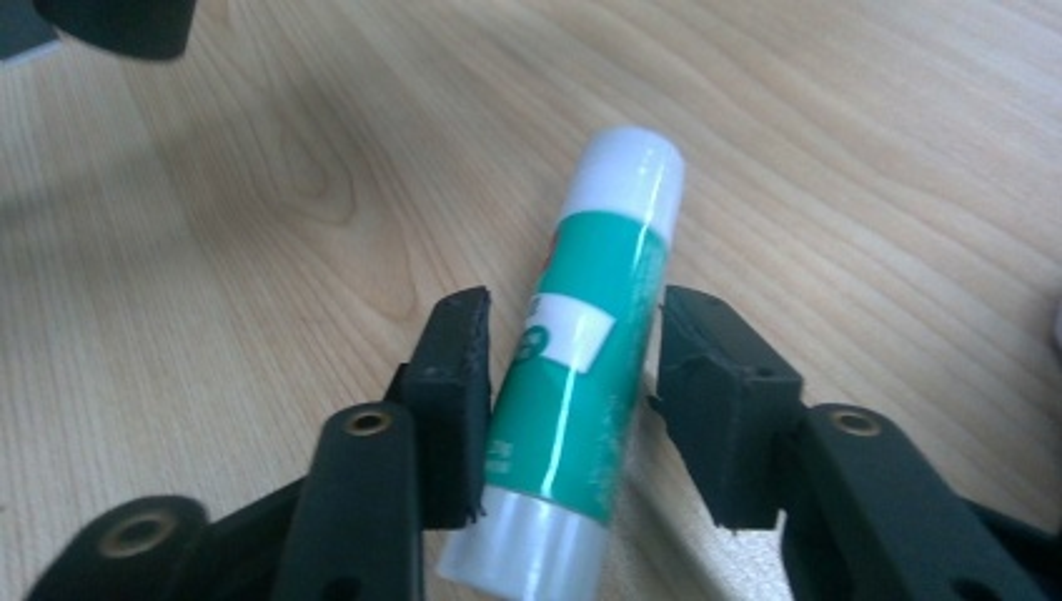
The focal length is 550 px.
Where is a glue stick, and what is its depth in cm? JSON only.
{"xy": [524, 554], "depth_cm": 6.8}
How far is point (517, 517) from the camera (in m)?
0.070
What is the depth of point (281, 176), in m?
0.156
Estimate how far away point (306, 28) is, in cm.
19.6
